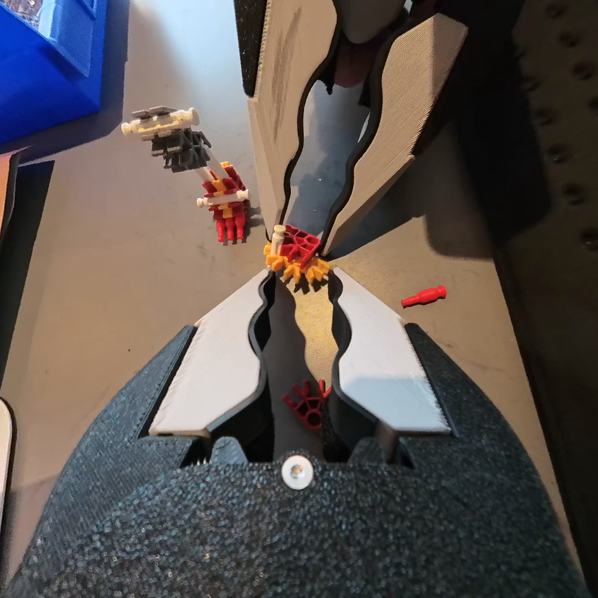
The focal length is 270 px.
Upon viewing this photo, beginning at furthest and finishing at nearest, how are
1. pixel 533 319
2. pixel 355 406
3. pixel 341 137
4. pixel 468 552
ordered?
pixel 341 137 > pixel 533 319 > pixel 355 406 > pixel 468 552

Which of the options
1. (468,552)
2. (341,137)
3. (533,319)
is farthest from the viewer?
(341,137)

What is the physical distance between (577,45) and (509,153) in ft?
0.218

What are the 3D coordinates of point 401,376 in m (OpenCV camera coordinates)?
(0.029, 0.021, 0.075)

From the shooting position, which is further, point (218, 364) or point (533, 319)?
point (533, 319)

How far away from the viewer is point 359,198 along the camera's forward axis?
0.125m

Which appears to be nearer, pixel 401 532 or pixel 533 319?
pixel 401 532

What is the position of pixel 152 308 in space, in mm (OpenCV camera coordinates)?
(-94, 6, 175)

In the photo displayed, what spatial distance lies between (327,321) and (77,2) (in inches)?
11.52

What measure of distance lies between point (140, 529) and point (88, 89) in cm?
29.7

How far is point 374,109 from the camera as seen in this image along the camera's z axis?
11.1 cm

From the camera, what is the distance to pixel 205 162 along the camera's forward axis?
0.136 meters

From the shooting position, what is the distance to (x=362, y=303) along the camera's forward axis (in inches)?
4.12

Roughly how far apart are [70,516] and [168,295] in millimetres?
139

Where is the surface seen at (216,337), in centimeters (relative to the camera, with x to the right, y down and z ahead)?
(-2.7, 1.2, 8.9)

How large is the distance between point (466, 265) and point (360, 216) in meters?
0.061

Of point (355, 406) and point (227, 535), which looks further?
point (355, 406)

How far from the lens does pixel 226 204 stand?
162 millimetres

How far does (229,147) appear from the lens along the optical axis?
7.54 inches

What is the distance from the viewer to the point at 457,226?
14.6 cm

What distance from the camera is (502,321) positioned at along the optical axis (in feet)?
0.429

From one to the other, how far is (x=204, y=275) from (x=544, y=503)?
170 millimetres

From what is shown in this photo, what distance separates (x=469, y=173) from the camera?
0.150m
